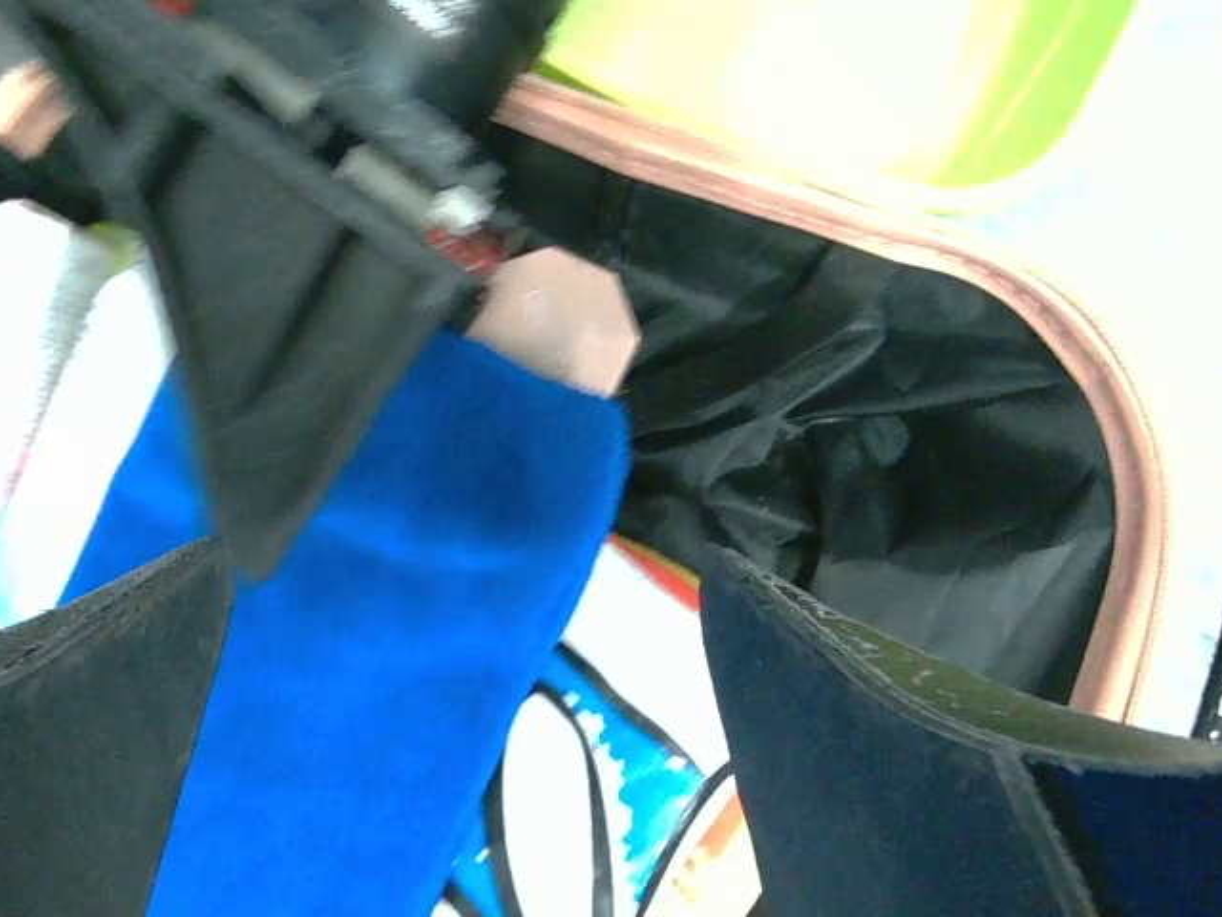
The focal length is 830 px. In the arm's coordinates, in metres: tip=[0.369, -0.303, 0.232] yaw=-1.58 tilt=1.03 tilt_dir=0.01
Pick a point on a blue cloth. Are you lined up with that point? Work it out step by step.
Blue cloth: pixel (413, 631)
Where the gripper would land if lowered straight down: (486, 568)
Error right in the picture ≈ -0.022 m
Error up in the picture ≈ -0.019 m
Picture right, in the arm's axes = (cos(yaw), sin(yaw)) = (cos(-1.58), sin(-1.58)) = (-0.009, -1.000)
Picture up, in the arm's axes = (-sin(yaw), cos(yaw)) = (1.000, -0.009)
Move = error right × picture right + error up × picture up = -0.022 × (-0.009, -1.000) + (-0.019) × (1.000, -0.009) = (-0.019, 0.022) m
Target = tip + move = (0.369, -0.303) + (-0.019, 0.022) = (0.350, -0.281) m
Length of the move = √((-0.019)² + 0.022²) = 0.029 m
Lined up (within 0.02 m)? 0.029 ≥ 0.02, so no
